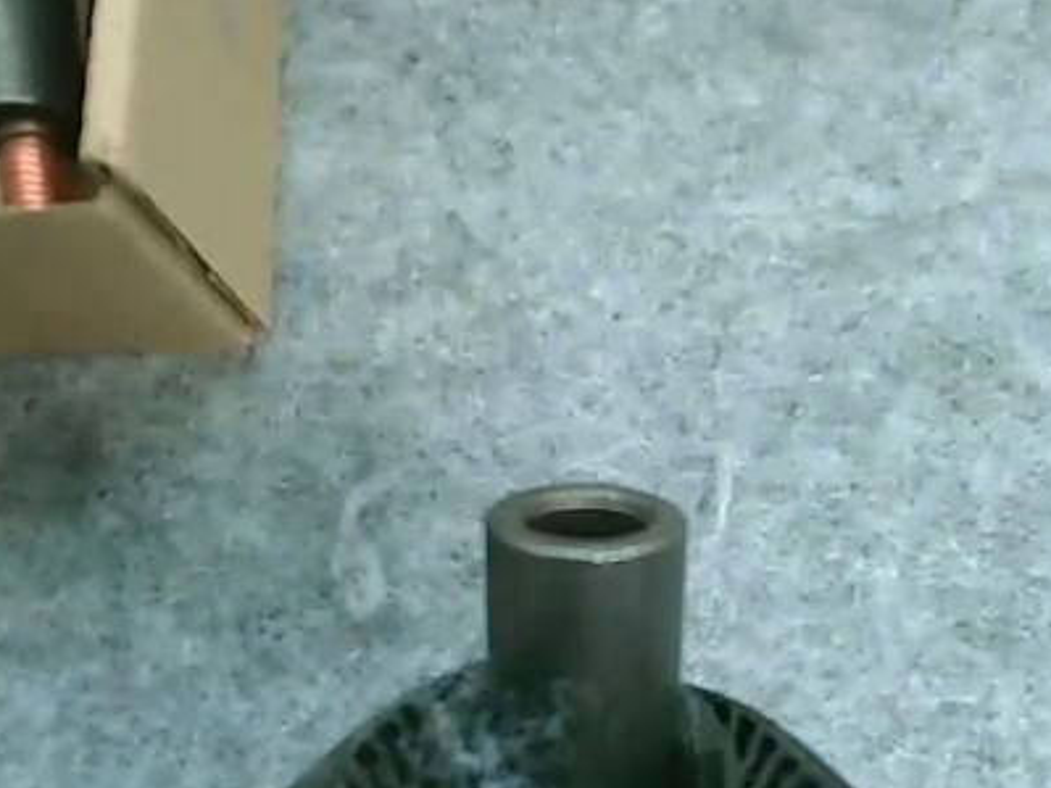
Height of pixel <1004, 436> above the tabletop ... 0.0 centimeters
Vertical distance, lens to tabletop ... 17.2 centimeters
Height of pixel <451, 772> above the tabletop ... 5.9 centimeters
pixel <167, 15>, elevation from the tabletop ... 4.4 centimeters
